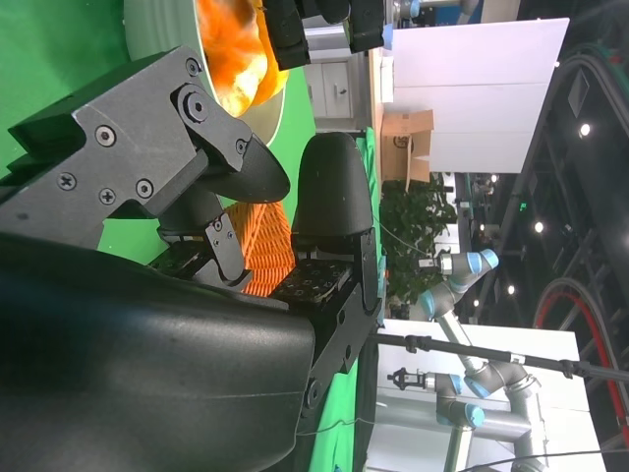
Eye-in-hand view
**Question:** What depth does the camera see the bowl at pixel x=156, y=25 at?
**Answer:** About 28 centimetres.

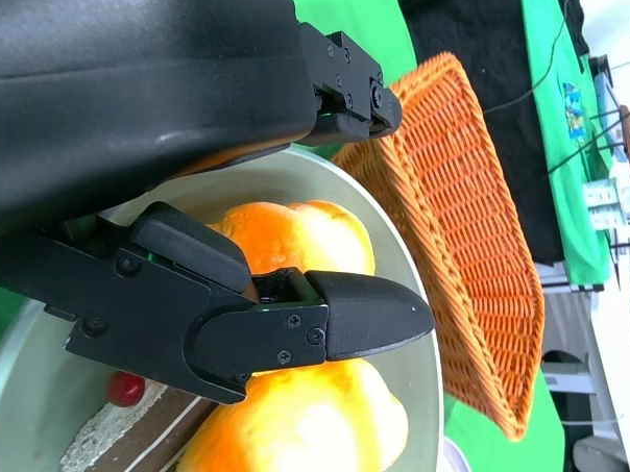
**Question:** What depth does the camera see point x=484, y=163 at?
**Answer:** About 39 centimetres.

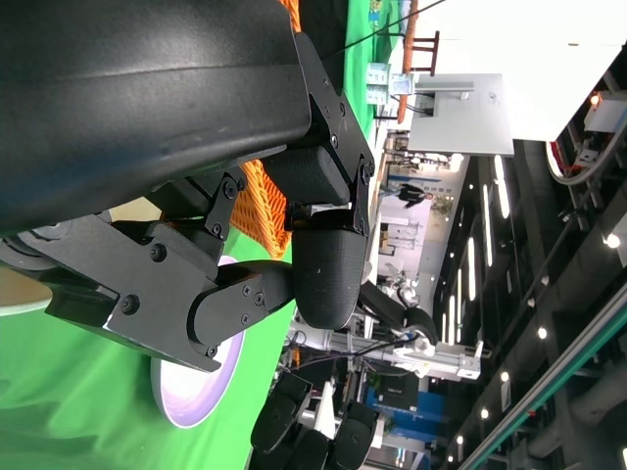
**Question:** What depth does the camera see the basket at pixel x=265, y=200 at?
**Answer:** About 39 centimetres.

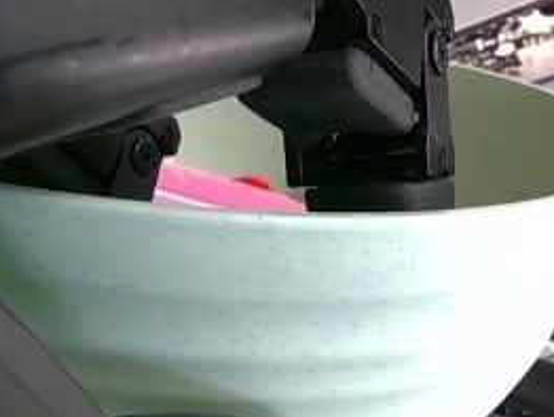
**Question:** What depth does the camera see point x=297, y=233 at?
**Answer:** About 13 centimetres.

